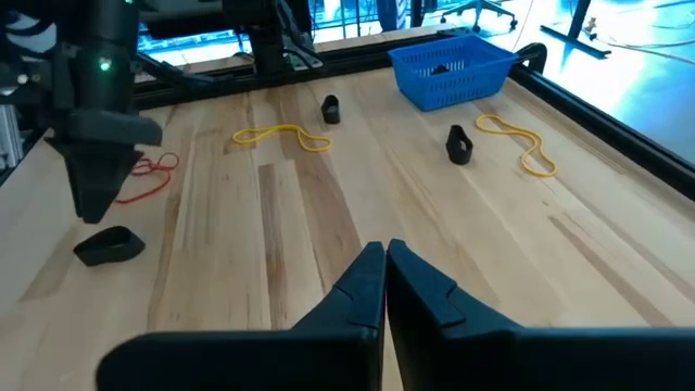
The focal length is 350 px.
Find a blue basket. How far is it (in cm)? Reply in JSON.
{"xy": [479, 77], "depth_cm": 48.3}
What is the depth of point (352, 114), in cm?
51.0
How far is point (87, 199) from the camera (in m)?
0.30
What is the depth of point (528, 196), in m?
0.36
